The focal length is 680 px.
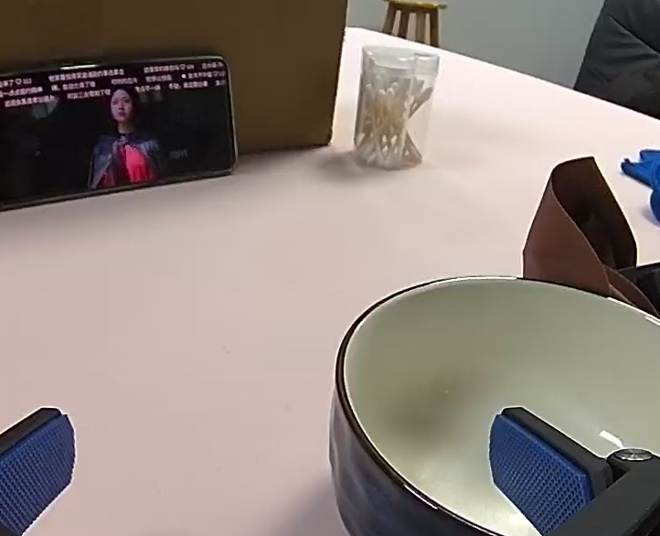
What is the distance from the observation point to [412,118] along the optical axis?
0.482 meters

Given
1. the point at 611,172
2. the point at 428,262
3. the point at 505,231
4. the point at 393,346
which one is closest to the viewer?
the point at 393,346

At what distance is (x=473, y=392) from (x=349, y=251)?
0.561 ft

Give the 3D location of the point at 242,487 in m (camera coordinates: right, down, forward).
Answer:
(-0.025, 0.065, 0.193)

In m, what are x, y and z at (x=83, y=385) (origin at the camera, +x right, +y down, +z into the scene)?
(-0.086, 0.042, 0.228)

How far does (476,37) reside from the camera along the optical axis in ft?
10.863

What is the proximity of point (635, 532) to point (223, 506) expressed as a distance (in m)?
0.133

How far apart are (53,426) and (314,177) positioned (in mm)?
342

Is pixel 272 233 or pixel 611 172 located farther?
pixel 611 172

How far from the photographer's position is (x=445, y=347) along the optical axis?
0.615ft

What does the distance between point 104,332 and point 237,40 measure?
245 millimetres

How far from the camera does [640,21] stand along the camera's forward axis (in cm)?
184.0

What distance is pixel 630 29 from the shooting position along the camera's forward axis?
6.100ft

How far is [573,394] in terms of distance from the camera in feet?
0.619

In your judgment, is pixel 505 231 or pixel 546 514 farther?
pixel 505 231

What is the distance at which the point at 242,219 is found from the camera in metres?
0.376

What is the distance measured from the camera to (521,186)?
1.569 feet

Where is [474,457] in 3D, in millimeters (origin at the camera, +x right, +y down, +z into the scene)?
(40, 52, 182)

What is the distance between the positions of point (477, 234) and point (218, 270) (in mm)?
156

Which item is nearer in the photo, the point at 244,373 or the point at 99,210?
the point at 244,373

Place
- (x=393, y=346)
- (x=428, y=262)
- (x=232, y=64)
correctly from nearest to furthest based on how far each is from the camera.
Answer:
(x=393, y=346)
(x=428, y=262)
(x=232, y=64)

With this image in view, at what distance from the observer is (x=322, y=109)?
0.494 metres

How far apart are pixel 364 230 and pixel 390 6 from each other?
2631mm
